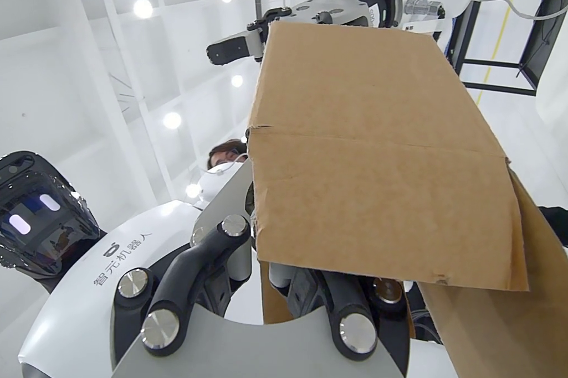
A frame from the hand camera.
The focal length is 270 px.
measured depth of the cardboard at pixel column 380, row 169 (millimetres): 69
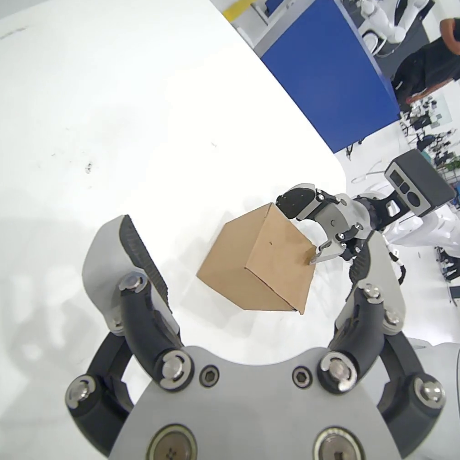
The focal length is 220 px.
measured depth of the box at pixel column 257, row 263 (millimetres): 194
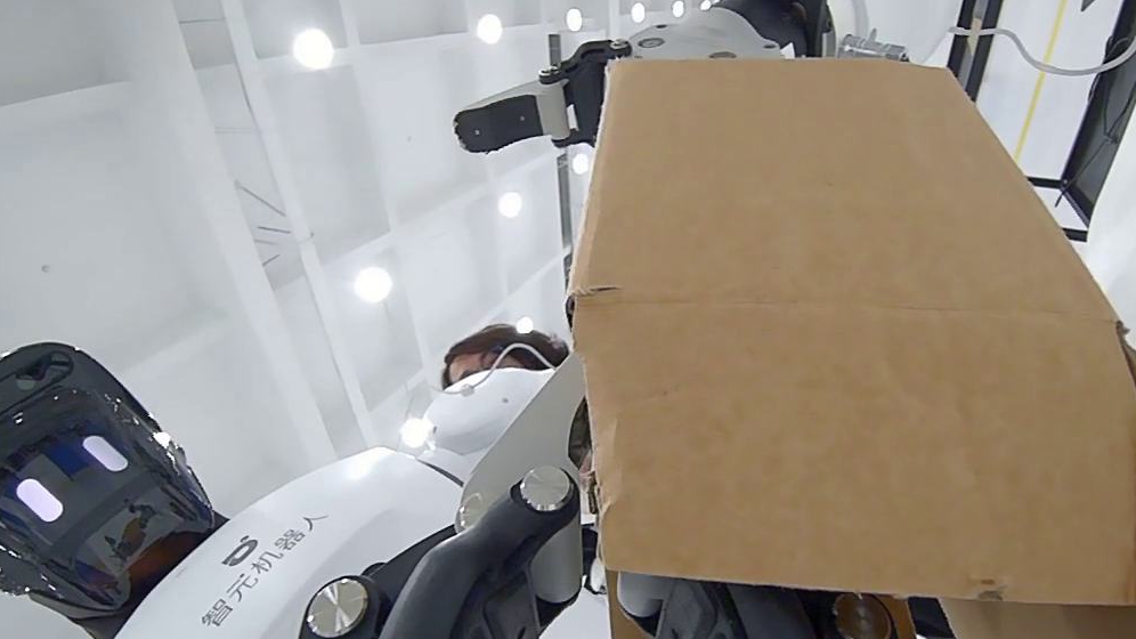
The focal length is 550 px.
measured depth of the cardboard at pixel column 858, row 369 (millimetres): 68
